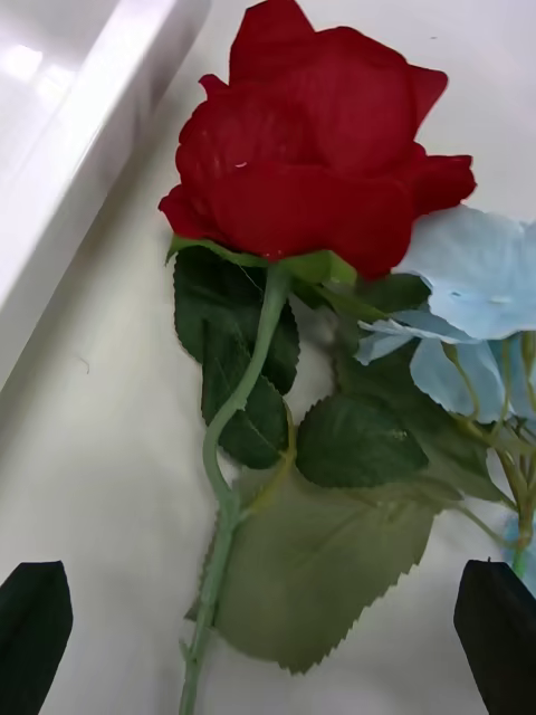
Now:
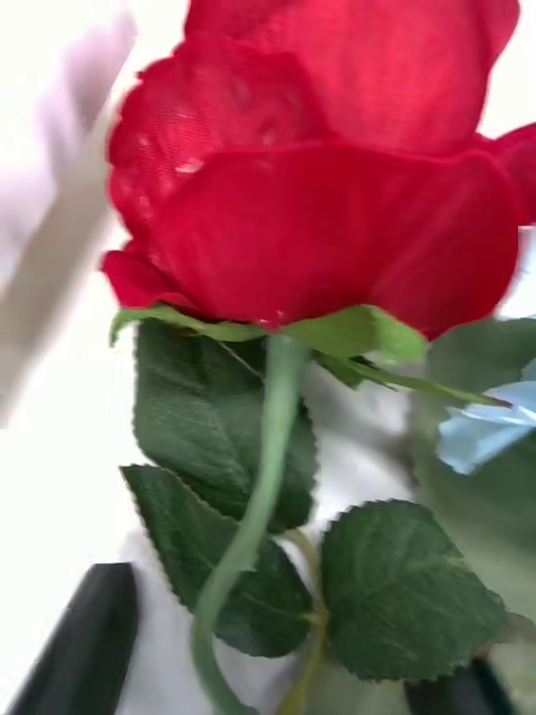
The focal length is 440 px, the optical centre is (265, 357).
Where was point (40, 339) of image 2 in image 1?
[106, 251]
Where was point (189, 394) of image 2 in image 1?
[210, 298]
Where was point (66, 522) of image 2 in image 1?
[120, 376]
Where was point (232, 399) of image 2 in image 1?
[238, 304]
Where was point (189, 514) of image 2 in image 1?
[205, 374]
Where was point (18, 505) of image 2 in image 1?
[88, 363]
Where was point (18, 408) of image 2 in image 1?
[89, 298]
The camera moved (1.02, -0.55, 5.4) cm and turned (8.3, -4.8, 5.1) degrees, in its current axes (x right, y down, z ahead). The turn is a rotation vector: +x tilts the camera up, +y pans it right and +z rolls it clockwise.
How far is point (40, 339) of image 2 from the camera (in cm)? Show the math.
Match in image 1: (106, 251)
Lens distortion: small
With the camera's turn undone = (106, 251) rotated by (-8.3, 4.8, -5.1) degrees = (144, 331)
Shift in x = 144 − 40 = 104 px
Pixels from centre = 144 − 265 = -121 px
Depth = (focal length × move right − pixels from centre × move ahead) / shift = (440 × 1.02 − (-121) × 5.4) / 104 = (448.8 − (-653.4)) / 104 = 1102.2 / 104 = 10.6 cm
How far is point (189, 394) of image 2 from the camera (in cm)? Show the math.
Match in image 1: (210, 298)
Lens distortion: small
With the camera's turn undone = (210, 298) rotated by (-8.3, 4.8, -5.1) degrees = (245, 366)
Shift in x = 245 − 189 = 56 px
Pixels from centre = 245 − 265 = -20 px
Depth = (focal length × move right − pixels from centre × move ahead) / shift = (440 × 1.02 − (-20) × 5.4) / 56 = (448.8 − (-108)) / 56 = 556.8 / 56 = 9.9 cm
